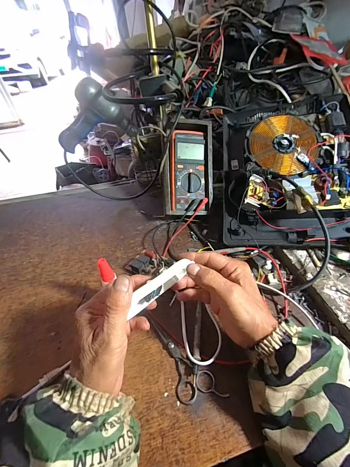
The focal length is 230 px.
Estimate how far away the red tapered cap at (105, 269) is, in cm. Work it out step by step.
Edges: (101, 258), (110, 282)
Real size: about 3.7 cm
Size in the image = sqrt((110 - 101)^2 + (282 - 258)^2) = 26 px
Distance = focal length * real size / size in the image = 230 * 3.7 / 26 = 32.7 cm
